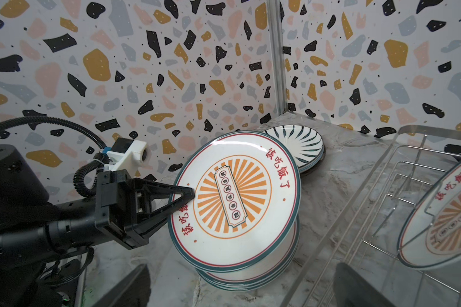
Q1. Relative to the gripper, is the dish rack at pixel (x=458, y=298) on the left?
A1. Nope.

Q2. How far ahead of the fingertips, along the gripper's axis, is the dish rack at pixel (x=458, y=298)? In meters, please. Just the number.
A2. 0.071

